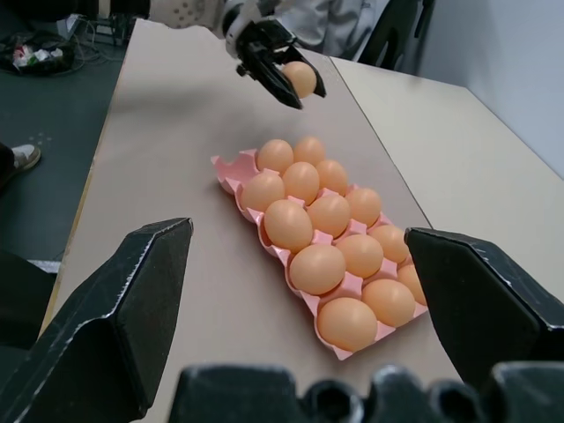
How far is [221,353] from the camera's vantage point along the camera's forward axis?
0.815ft

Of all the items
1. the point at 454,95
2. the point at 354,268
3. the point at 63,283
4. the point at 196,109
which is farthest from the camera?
the point at 454,95

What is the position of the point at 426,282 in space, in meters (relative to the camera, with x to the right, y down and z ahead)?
(0.039, 0.019, 0.091)

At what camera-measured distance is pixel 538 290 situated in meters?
0.06

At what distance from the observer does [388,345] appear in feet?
0.96

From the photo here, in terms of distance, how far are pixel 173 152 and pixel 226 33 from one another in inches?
5.93

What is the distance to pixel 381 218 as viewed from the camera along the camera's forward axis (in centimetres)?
35.6

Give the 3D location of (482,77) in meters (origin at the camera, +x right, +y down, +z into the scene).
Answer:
(0.477, -0.308, 0.805)

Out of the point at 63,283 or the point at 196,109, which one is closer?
the point at 63,283

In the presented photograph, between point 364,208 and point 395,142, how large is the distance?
0.856 ft

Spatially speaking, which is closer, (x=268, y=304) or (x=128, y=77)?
(x=268, y=304)

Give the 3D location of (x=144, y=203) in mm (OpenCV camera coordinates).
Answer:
(-125, -6, 324)

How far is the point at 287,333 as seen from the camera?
0.28 metres

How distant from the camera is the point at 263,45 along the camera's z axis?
0.38 metres

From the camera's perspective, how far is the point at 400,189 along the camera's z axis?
46.8cm

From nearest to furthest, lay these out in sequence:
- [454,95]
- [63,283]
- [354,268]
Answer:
[63,283]
[354,268]
[454,95]

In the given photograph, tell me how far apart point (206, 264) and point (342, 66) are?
61.5cm

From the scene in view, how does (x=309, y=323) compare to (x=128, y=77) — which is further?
(x=128, y=77)

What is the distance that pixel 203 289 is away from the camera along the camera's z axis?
281 mm

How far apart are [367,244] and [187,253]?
0.23 metres

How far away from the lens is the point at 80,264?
263mm

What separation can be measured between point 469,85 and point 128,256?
967 mm

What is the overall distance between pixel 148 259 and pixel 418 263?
7.0 cm
